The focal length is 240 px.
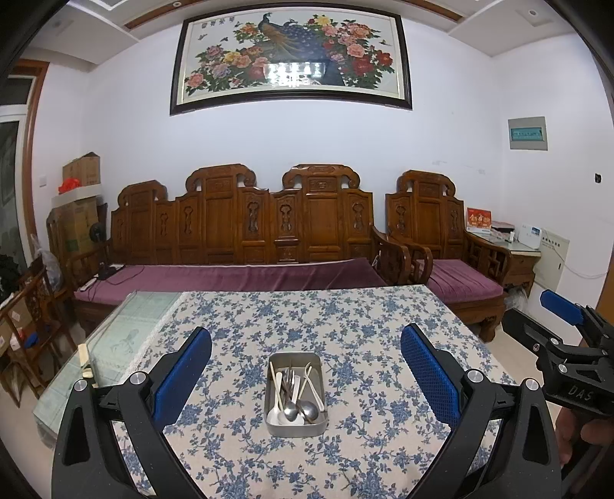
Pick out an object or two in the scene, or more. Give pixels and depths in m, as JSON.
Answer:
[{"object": "blue-flowered cloth", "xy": [345, 319], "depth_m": 0.763}, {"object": "carved wooden sofa", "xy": [246, 230], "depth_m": 1.534}, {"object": "armchair", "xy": [453, 246], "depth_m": 1.571}, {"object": "table", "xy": [115, 338], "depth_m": 0.583}, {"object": "metal tray", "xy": [273, 422], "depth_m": 0.387}]

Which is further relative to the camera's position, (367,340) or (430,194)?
(430,194)

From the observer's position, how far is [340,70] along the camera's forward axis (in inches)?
49.37

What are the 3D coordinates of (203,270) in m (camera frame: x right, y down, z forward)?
(-0.668, 0.060, 1.430)

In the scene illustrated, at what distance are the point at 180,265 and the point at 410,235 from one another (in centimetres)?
164.6

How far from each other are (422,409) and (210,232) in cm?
154.2

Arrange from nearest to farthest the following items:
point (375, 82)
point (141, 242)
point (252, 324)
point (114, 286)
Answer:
point (252, 324), point (114, 286), point (375, 82), point (141, 242)

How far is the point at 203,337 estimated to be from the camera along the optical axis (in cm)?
10.4

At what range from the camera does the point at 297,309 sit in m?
0.82

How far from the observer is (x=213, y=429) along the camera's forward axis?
36.6 centimetres

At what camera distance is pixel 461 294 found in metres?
1.05

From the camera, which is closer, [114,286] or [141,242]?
[114,286]

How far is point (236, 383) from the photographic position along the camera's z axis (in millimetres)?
499

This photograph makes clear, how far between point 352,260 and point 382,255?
237 mm

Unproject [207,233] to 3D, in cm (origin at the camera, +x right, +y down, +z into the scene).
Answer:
(-68.9, -18.8, 152.5)

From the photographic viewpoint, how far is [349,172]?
4.905 ft

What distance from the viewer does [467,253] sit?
4.975 ft

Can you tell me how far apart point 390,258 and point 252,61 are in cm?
163.9
